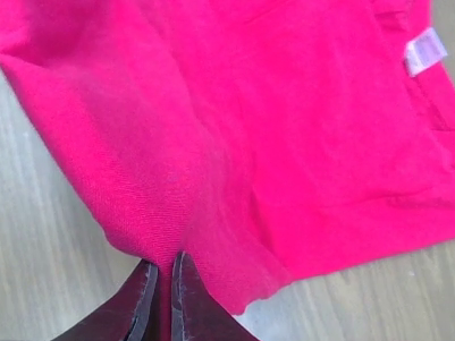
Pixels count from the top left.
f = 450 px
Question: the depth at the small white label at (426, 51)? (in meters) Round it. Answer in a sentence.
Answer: Relative to the camera, the small white label at (426, 51) sits at a depth of 0.34 meters.

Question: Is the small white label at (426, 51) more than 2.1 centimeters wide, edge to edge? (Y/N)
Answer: Y

